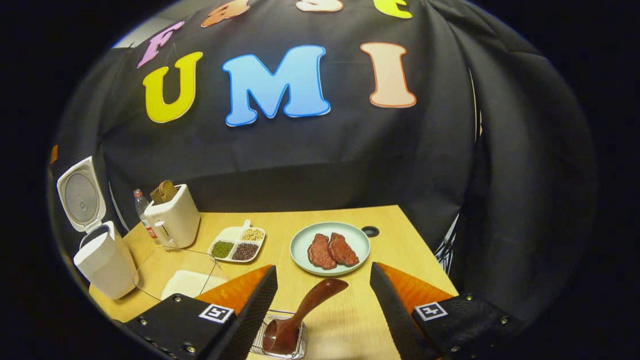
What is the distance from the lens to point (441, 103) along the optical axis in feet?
1.626

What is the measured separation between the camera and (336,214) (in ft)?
1.956

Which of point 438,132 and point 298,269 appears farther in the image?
point 438,132

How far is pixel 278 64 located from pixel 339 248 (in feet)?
2.080

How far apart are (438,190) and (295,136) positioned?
0.570 m

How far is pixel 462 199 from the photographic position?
1.972ft

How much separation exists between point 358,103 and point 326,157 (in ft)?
0.729

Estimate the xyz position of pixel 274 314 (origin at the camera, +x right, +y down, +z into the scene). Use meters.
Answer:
(-0.089, 0.287, 0.251)

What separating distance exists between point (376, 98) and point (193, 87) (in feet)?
2.096

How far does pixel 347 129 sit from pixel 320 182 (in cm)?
21.3

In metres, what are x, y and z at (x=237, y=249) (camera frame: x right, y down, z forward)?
(-0.225, 0.213, 0.433)

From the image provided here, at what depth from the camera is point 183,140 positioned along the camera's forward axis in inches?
20.95

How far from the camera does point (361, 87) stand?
50.4 cm

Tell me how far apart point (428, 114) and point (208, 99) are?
0.756 meters

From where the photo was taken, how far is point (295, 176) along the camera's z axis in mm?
598

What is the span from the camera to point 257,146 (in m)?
0.562

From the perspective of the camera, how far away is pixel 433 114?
1.694 feet

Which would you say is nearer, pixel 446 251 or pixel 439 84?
pixel 439 84

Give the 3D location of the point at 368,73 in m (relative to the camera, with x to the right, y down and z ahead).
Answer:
(0.153, -0.392, 0.486)

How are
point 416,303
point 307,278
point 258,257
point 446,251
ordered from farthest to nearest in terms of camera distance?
1. point 446,251
2. point 258,257
3. point 307,278
4. point 416,303

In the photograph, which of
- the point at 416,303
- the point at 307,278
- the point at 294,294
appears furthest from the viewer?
the point at 307,278

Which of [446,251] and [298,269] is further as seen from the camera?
[446,251]

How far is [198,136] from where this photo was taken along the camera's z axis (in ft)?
1.756
